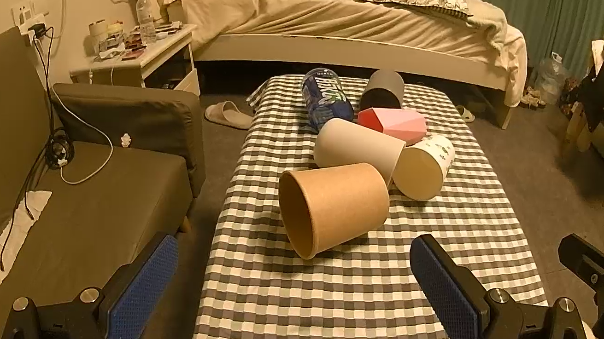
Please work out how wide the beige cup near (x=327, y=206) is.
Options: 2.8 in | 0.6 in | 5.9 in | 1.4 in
2.8 in
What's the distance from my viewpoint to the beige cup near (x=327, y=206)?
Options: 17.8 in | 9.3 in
9.3 in
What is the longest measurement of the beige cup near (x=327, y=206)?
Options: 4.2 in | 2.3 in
4.2 in
